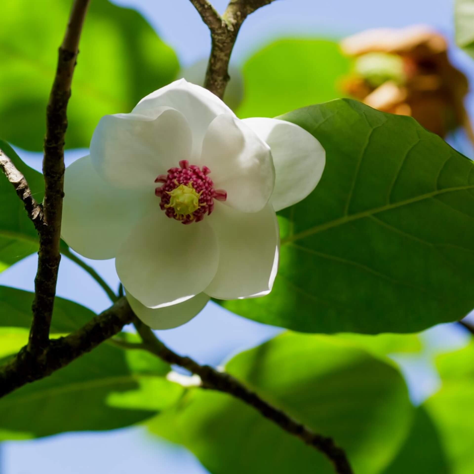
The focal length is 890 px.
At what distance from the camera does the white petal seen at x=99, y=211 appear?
Close to 315 millimetres.
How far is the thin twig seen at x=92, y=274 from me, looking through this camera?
Close to 385 millimetres.
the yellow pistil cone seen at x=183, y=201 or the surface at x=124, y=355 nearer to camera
the yellow pistil cone seen at x=183, y=201
